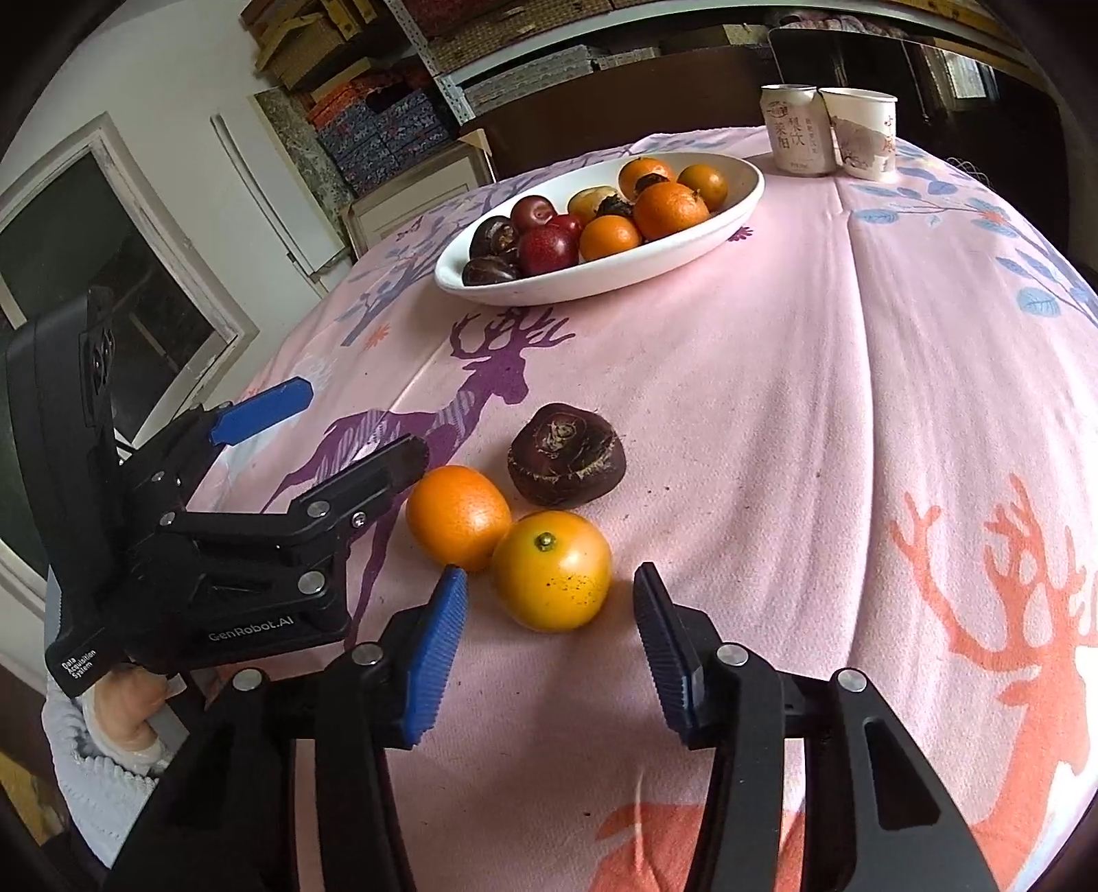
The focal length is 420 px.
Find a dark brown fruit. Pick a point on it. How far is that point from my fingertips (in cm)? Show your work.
Where the fingertips would meet: at (555, 585), depth ≈ 12.9 cm
Dark brown fruit: at (567, 455), depth ≈ 14.4 cm
Forward = object depth - fingertip depth = 14.4 - 12.9 = 1.5 cm
Right of the fingertips ≈ 0.4 cm
Down from the fingertips ≈ -4.1 cm
Total distance = √(forward² + right² + down²) = √(1.5² + 0.4² + (-4.1)²) = 4.4 cm
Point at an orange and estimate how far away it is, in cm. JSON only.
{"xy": [458, 517], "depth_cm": 14.0}
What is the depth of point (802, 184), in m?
0.249
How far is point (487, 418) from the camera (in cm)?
20.5
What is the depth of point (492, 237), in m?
0.273
